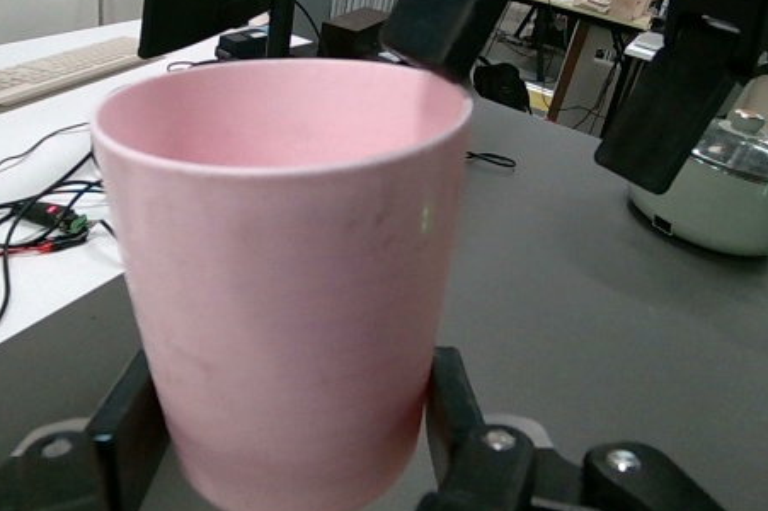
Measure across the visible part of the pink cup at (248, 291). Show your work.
Actual size ≈ 5.4 cm
Opposite edges: (130, 291), (441, 291)
Size in pixels = 441 - 130 = 311 px
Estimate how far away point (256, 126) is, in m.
0.15
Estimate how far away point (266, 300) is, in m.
0.10
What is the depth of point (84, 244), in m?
0.76
